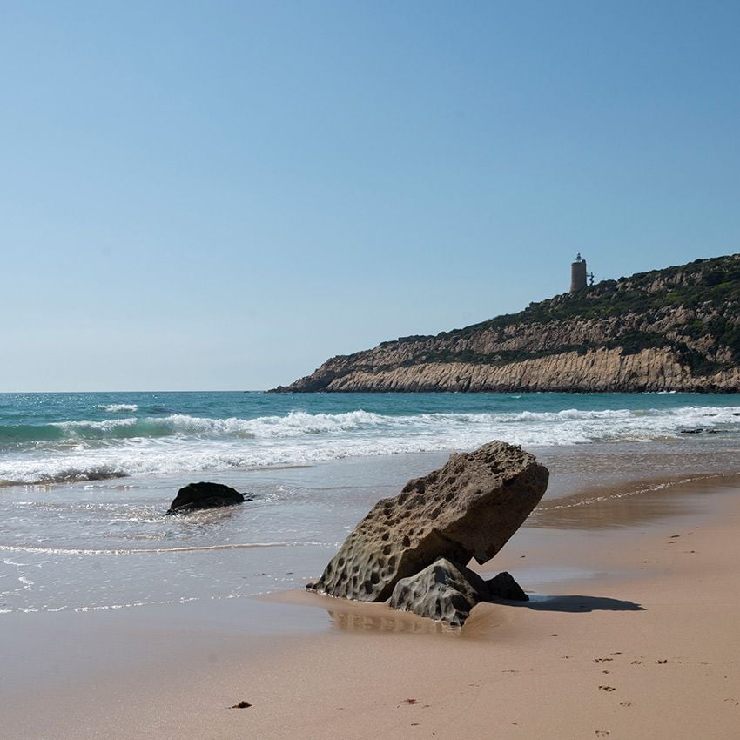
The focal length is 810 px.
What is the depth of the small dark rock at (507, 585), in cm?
578.9
